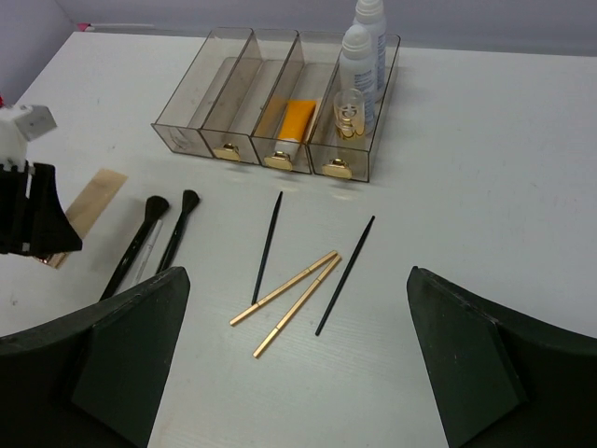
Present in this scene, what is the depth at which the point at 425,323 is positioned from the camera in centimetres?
12.6

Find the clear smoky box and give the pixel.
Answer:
(201, 77)

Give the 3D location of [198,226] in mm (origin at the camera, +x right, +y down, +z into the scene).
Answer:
(-134, 5, 507)

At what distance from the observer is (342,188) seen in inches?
19.50

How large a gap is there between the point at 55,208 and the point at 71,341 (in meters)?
0.40

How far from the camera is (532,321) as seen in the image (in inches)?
3.44

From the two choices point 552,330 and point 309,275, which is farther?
point 309,275

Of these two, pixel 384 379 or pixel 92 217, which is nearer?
pixel 384 379

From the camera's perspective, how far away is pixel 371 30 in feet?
1.47

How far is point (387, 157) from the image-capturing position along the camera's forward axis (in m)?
0.51

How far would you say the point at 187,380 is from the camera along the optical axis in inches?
16.22

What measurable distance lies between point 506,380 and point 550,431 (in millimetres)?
12

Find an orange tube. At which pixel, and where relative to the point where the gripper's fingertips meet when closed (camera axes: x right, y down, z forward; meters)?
[294, 120], offset (-0.001, -0.171, 0.394)

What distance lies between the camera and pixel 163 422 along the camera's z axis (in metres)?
0.40

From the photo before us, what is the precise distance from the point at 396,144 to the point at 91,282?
1.511 feet

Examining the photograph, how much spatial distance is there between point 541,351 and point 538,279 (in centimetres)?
39.9

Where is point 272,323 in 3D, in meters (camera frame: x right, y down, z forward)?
(-0.026, 0.116, 0.425)

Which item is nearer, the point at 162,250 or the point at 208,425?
the point at 208,425

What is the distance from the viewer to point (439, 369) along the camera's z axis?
0.11 m
